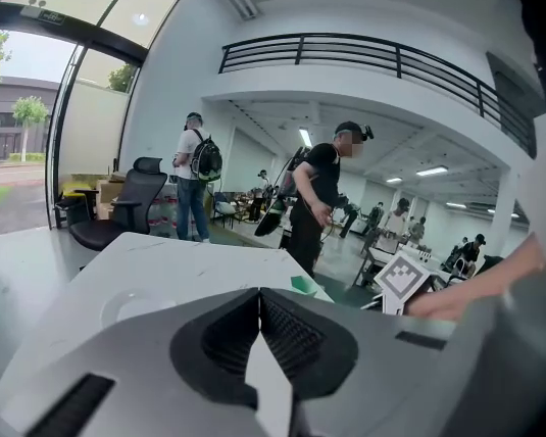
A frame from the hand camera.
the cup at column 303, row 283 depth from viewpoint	0.37 m.
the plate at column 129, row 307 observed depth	0.21 m.
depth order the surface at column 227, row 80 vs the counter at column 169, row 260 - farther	The surface at column 227, row 80.
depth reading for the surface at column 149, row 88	1.36 m.
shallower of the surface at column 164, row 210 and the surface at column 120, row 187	The surface at column 120, row 187.
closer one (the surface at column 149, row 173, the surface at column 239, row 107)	The surface at column 149, row 173.
